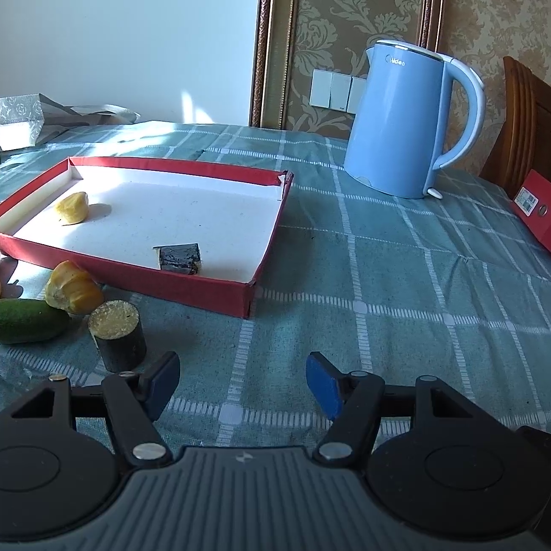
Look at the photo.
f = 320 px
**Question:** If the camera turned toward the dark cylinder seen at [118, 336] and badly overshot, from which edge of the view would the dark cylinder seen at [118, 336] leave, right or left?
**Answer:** Right

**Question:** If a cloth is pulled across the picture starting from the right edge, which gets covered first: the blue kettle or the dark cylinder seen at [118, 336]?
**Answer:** The blue kettle

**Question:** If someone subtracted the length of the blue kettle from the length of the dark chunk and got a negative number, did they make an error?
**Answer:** No

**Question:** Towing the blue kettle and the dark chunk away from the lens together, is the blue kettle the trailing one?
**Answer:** No

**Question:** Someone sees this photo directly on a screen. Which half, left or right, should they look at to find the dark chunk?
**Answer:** Left

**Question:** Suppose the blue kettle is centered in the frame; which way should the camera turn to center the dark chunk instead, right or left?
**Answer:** Left

